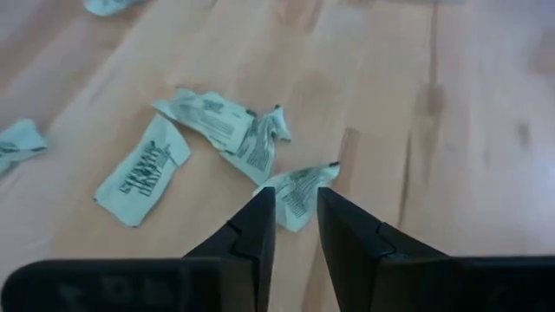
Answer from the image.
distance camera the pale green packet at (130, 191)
around 6 inches

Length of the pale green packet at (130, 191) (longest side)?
around 2 inches

